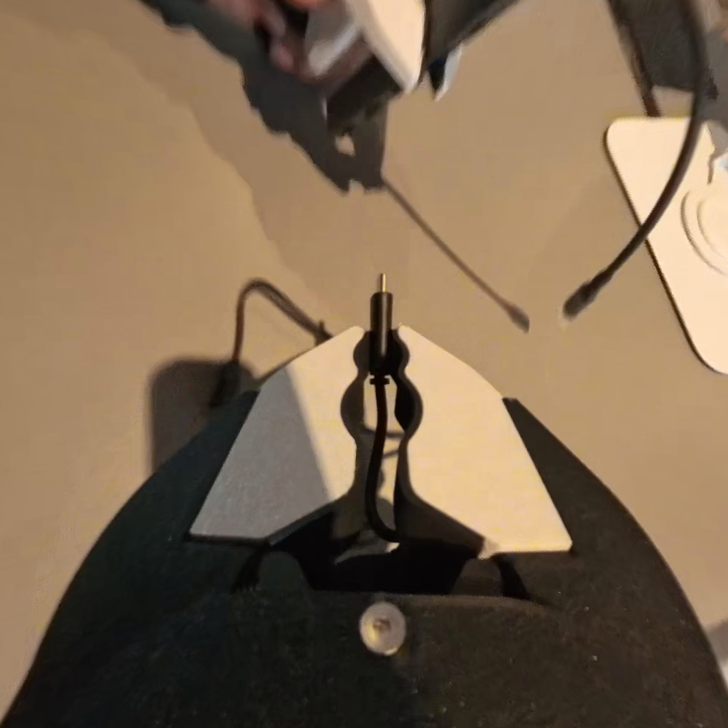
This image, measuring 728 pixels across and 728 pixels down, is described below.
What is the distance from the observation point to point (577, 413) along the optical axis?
0.245 meters

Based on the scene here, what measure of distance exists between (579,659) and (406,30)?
186 mm

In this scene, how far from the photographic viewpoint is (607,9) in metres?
0.359

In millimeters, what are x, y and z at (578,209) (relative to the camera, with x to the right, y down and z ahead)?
(165, -118, 287)

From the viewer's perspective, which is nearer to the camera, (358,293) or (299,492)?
(299,492)

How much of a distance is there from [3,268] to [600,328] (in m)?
0.343

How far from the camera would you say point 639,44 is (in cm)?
35.8

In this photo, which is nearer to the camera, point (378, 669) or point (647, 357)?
point (378, 669)

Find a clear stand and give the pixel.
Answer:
[718, 243]

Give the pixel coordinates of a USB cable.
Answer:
[380,318]

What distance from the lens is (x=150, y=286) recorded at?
20.0 cm

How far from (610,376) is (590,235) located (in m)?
0.108

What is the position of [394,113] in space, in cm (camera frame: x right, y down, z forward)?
(2.2, -17.4, 26.5)

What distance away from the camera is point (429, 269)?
24.3 centimetres

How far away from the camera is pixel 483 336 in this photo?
9.48 inches

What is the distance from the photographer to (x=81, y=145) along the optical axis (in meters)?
0.208

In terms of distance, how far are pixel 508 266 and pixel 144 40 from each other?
0.858 ft

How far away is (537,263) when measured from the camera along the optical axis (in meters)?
0.265

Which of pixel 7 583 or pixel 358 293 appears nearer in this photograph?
pixel 7 583
